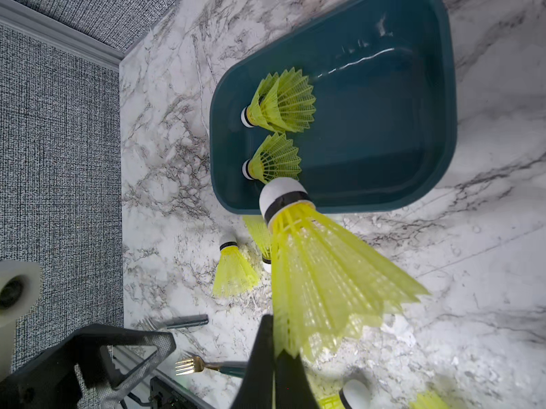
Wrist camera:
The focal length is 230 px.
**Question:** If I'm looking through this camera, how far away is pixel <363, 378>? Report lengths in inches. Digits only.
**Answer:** 9.8

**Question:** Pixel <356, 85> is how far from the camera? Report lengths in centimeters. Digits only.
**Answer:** 24.5

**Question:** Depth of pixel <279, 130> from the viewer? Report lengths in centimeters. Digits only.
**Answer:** 27.3

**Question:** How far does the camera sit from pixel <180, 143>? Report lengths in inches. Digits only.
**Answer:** 17.7

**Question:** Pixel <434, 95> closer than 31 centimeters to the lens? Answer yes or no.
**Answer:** Yes.

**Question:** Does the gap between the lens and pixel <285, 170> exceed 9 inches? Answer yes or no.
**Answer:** Yes.

